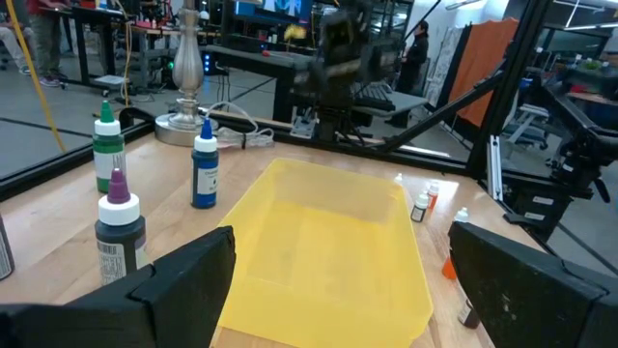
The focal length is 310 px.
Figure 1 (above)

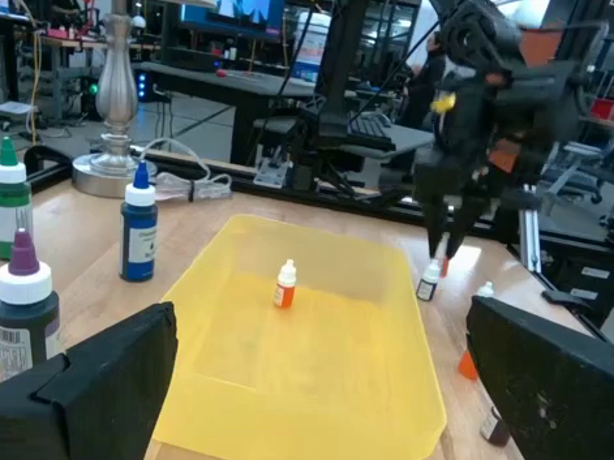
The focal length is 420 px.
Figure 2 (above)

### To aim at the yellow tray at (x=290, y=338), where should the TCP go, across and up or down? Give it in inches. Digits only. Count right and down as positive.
(-0.1, 6.4)

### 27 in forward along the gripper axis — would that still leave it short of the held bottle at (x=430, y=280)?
No.

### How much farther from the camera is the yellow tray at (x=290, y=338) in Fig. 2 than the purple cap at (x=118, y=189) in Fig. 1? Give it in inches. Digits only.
6.1

